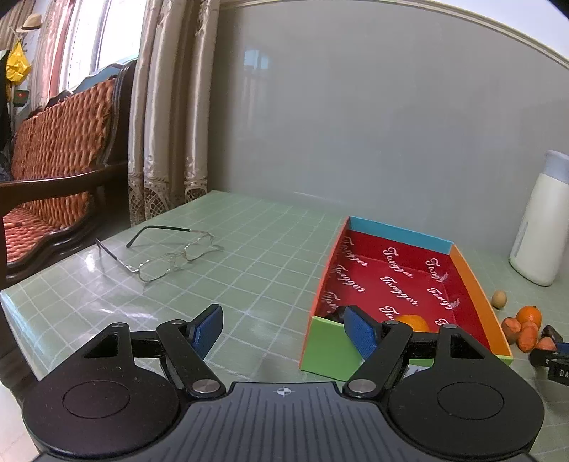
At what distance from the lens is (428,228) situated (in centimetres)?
54.3

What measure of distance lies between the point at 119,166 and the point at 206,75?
12.98 inches

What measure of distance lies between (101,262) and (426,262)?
0.463 metres

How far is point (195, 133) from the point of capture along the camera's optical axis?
0.593 metres

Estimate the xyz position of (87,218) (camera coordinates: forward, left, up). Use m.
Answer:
(0.608, 0.564, 0.079)

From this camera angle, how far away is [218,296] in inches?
10.75

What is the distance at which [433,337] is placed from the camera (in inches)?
3.38

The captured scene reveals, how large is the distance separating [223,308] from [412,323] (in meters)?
0.179

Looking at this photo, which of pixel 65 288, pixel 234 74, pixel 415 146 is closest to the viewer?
pixel 65 288

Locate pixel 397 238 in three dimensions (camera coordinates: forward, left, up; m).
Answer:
(0.367, -0.167, 0.011)

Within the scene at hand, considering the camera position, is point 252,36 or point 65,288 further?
point 252,36

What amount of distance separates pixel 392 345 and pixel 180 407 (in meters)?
0.069

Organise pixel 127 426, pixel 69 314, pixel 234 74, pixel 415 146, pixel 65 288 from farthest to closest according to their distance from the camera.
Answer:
pixel 234 74 → pixel 415 146 → pixel 65 288 → pixel 69 314 → pixel 127 426

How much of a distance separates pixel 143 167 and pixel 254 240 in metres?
0.400

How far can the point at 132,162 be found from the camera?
56.8 cm

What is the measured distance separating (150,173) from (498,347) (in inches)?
27.73

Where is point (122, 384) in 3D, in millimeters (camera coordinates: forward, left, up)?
(54, 43, -37)

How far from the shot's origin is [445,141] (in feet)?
1.519

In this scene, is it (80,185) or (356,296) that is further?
(80,185)

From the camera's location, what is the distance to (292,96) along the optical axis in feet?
1.812

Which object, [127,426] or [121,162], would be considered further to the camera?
[121,162]

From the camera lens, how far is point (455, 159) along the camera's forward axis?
18.42 inches

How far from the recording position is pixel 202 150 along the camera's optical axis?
24.56 inches
